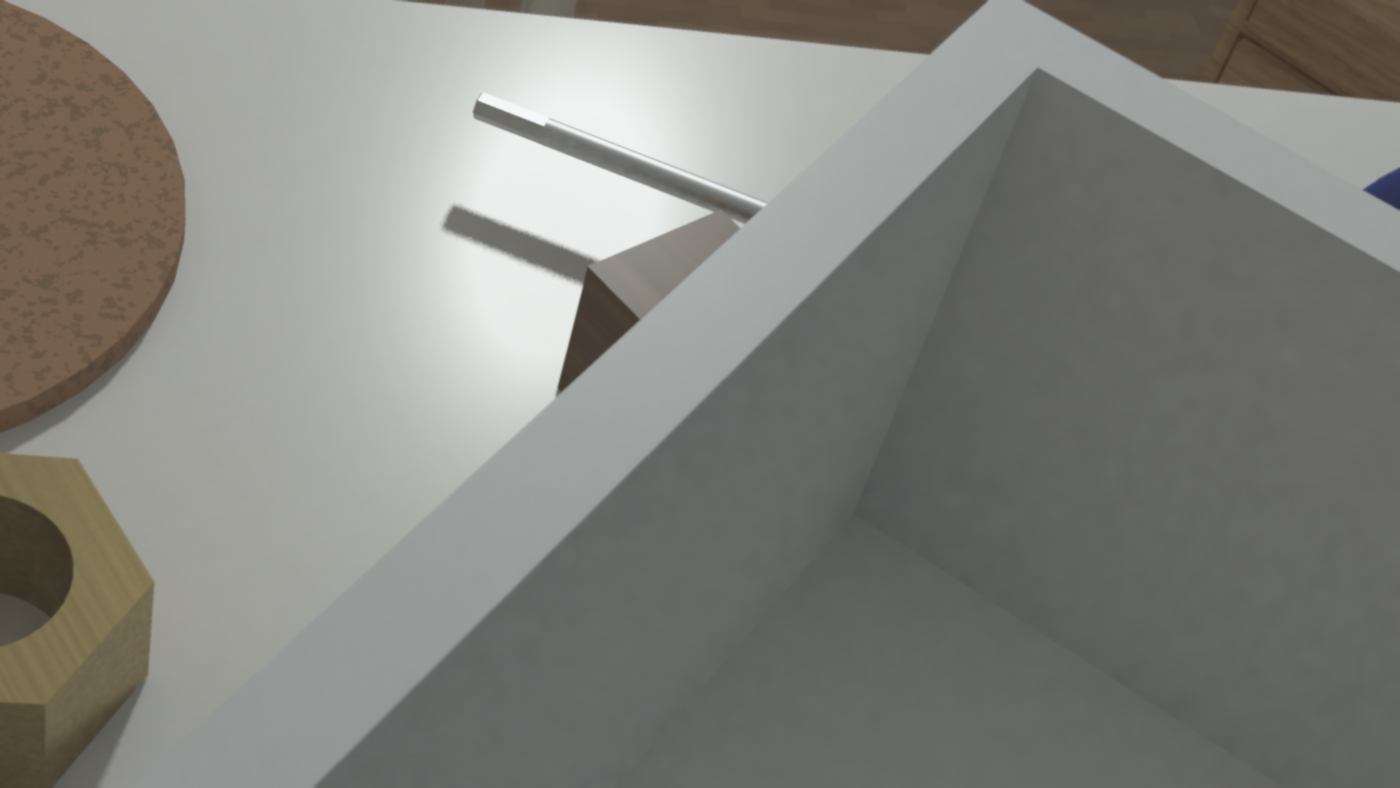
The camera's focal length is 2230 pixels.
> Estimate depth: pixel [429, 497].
Roughly 271 mm
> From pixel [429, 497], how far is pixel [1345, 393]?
Roughly 108 mm
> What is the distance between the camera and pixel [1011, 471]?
Roughly 261 mm
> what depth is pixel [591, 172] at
Roughly 318 mm
